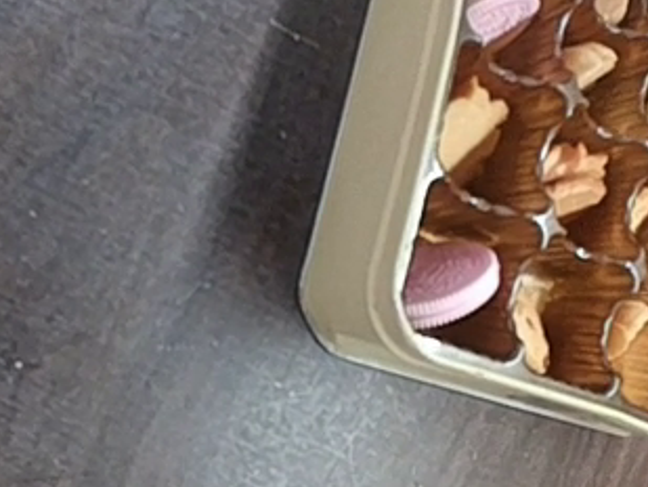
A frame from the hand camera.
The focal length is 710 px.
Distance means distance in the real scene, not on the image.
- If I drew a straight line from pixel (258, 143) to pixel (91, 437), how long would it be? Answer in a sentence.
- In the real scene, pixel (258, 143) and pixel (91, 437) are separated by 4.1 inches, point to point.
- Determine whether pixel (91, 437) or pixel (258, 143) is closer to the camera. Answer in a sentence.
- Between pixel (258, 143) and pixel (91, 437), the nearer to the camera turns out to be pixel (91, 437).
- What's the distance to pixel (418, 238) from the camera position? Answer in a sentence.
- From where the picture was taken, pixel (418, 238) is about 8.5 inches away.
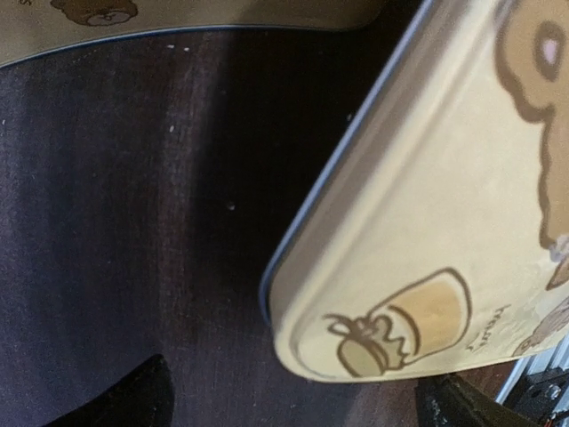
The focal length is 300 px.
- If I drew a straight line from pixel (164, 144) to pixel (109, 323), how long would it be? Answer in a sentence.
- In the real scene, pixel (164, 144) and pixel (109, 323) are separated by 2.9 inches, point to point.
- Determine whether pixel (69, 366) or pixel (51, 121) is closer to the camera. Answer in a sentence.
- Between pixel (51, 121) and pixel (69, 366), the nearer to the camera turns out to be pixel (51, 121).
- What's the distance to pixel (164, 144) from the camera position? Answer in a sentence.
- From where the picture was taken, pixel (164, 144) is about 3.5 inches away.
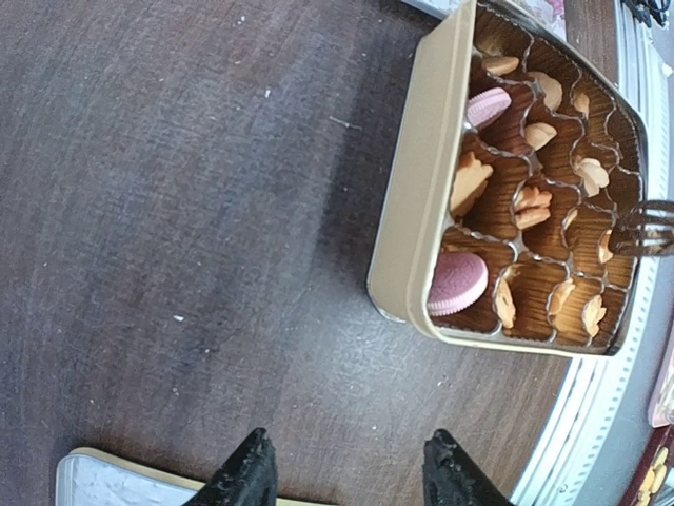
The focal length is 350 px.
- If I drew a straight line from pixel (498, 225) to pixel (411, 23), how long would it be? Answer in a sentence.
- In the real scene, pixel (498, 225) and pixel (411, 23) are separated by 5.4 inches, point to point.
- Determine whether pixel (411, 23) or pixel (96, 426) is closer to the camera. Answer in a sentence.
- Between pixel (96, 426) and pixel (411, 23), the nearer to the camera turns out to be pixel (96, 426).
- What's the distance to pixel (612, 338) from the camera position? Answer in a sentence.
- From where the picture was taken, pixel (612, 338) is about 7.8 inches away.
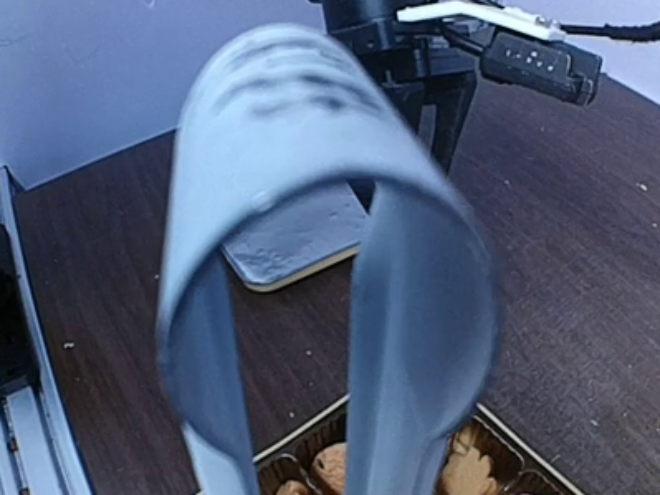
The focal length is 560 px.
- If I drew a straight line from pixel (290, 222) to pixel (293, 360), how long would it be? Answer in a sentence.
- In the real scene, pixel (290, 222) and pixel (293, 360) are separated by 5.3 inches, point to point.
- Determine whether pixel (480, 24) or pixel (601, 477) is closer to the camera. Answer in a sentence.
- Between pixel (601, 477) and pixel (480, 24), the nearer to the camera turns out to be pixel (480, 24).
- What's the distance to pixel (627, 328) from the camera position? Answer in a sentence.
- From where the picture was taken, pixel (627, 328) is about 14.6 inches away.
